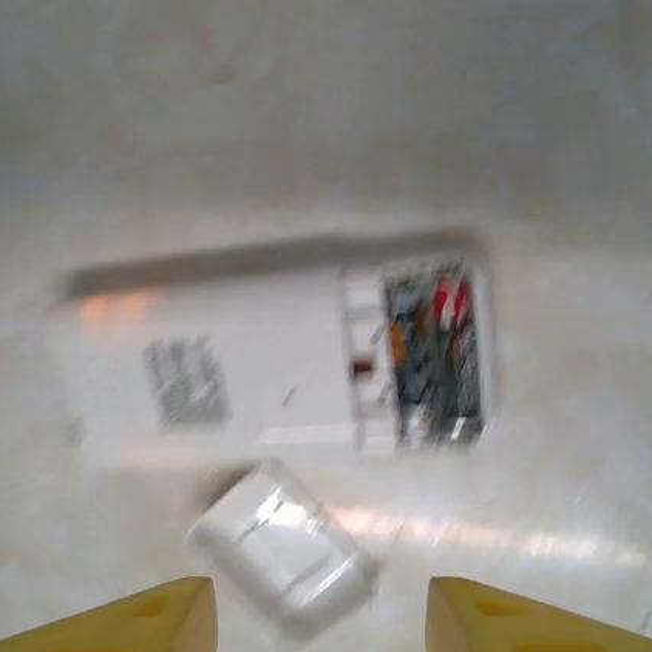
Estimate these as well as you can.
Operator: Suppose the camera were aimed squarely at the remote control. Which way, right or left, should it pan to center the batteries?
A. left
B. right
Robot: B. right
Operator: Which horizontal direction in the camera image points from the batteries toward the remote control: right or left?
A. right
B. left
Robot: B. left
